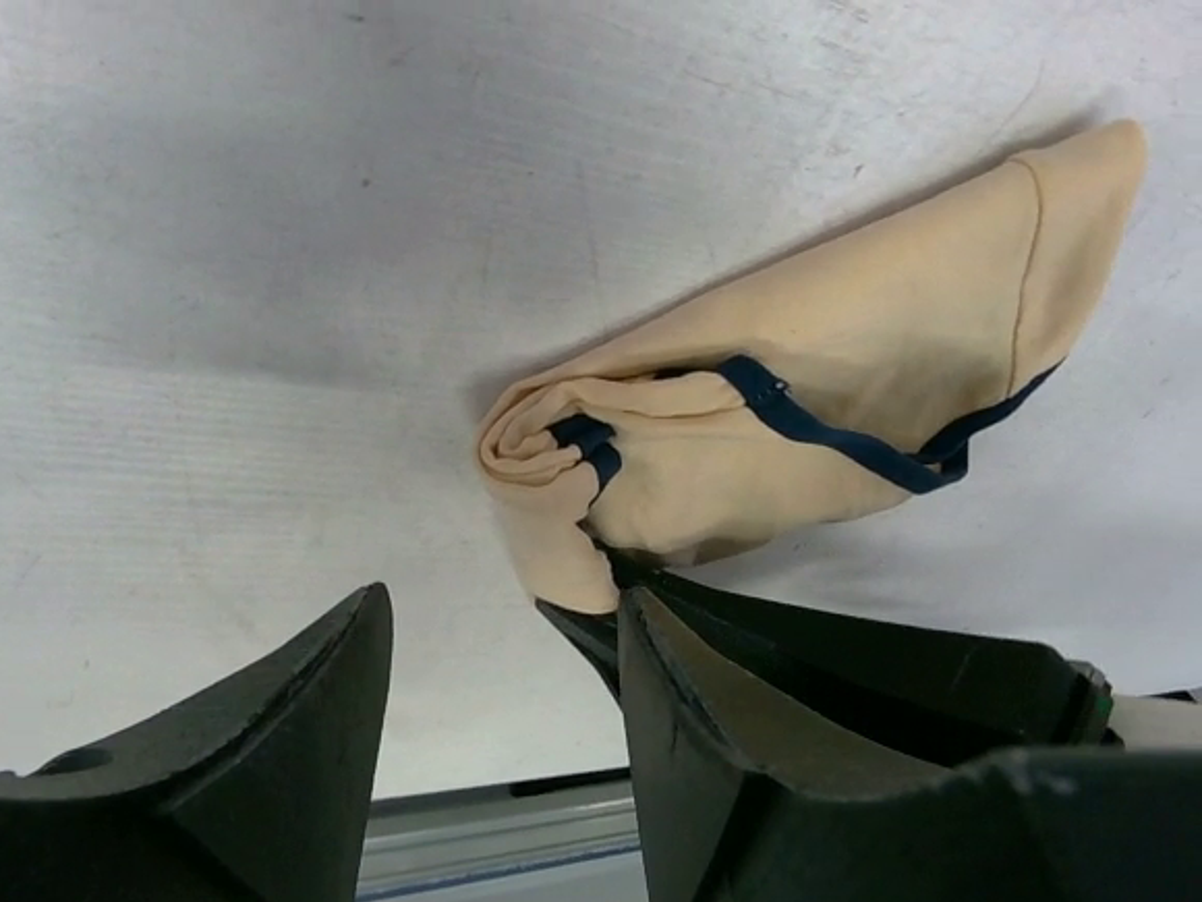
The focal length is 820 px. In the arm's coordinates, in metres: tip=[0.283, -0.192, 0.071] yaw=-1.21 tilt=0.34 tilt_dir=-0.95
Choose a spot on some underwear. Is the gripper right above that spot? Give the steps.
Underwear: pixel (830, 397)
Going straight down, the gripper lands at: (435, 407)
Error right in the image ≈ 0.104 m
Error up in the image ≈ -0.015 m
Image right, in the arm's axes = (cos(yaw), sin(yaw)) = (cos(-1.21), sin(-1.21)) = (0.353, -0.936)
Image up, in the arm's axes = (-sin(yaw), cos(yaw)) = (0.936, 0.353)
Move = error right × image right + error up × image up = 0.104 × (0.353, -0.936) + (-0.015) × (0.936, 0.353) = (0.023, -0.103) m
New position = tip + move = (0.283, -0.192) + (0.023, -0.103) = (0.306, -0.295) m
Distance to move = √(0.023² + (-0.103)²) = 0.106 m
Lined up (within 0.02 m)? 0.106 ≥ 0.02, so no
